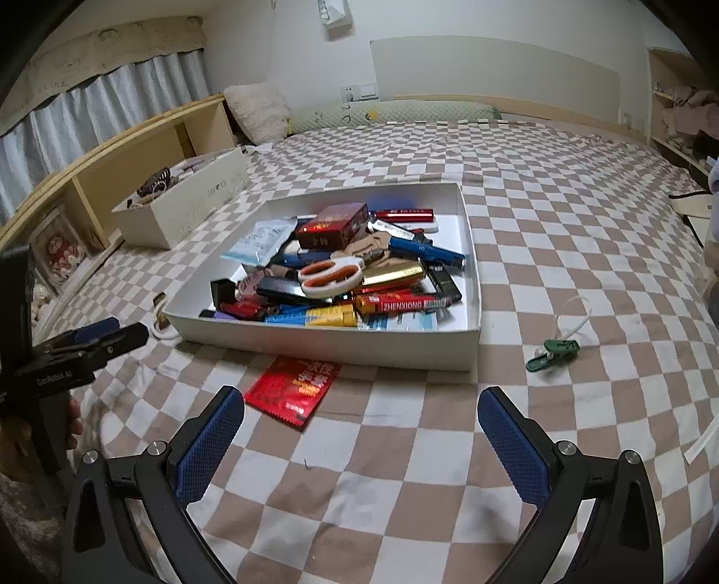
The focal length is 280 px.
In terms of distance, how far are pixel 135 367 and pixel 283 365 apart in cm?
20.9

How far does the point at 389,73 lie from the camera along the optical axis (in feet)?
2.843

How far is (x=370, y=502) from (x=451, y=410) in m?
0.083

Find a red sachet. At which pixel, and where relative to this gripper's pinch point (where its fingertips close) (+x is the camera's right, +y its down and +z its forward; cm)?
[292, 390], offset (-5.5, 2.6, 7.5)

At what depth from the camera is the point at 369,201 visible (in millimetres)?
388

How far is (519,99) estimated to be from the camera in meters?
0.783

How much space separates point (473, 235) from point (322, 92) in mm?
1168

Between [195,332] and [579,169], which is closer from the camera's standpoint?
[195,332]

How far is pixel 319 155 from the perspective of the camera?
73.8cm

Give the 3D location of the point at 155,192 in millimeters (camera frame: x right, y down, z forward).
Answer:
(-487, -273, 473)

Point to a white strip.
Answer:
(703, 443)

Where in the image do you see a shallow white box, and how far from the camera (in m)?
(474,270), 0.210 m

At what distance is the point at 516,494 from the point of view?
0.396 feet

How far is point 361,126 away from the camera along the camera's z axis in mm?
918

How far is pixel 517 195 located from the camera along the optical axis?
0.387 m

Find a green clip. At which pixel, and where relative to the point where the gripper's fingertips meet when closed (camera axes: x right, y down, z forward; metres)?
(553, 353), offset (0.136, -0.005, 0.034)

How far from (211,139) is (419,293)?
1.207m

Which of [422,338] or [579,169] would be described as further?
[579,169]

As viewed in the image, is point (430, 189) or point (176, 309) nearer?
point (176, 309)

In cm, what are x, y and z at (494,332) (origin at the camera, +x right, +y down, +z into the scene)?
(11.2, 2.0, 21.5)

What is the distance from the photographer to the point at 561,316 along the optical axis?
8.20 inches
